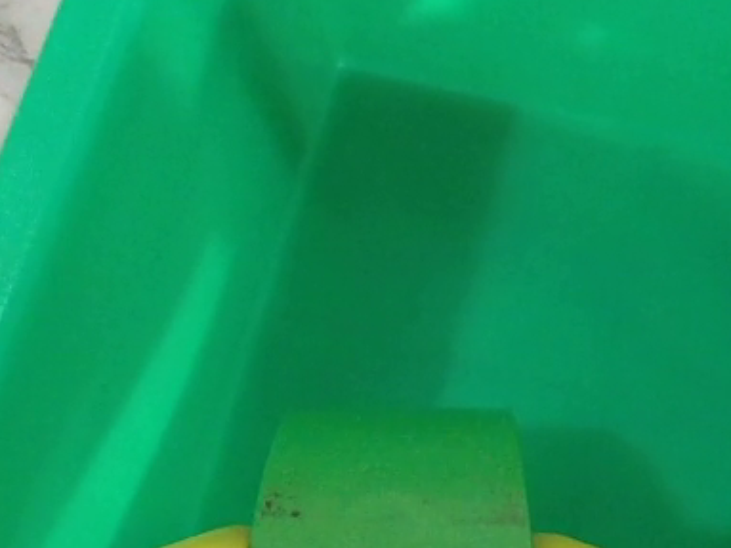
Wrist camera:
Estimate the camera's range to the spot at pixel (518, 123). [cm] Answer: It's 15.5 centimeters away.
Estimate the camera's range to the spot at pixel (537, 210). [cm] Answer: It's 15.1 centimeters away.
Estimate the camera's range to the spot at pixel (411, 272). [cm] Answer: It's 15.0 centimeters away.
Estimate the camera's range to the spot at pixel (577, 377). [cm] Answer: It's 14.2 centimeters away.
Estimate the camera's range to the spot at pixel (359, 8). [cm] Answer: It's 14.3 centimeters away.
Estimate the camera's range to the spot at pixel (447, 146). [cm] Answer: It's 15.7 centimeters away.
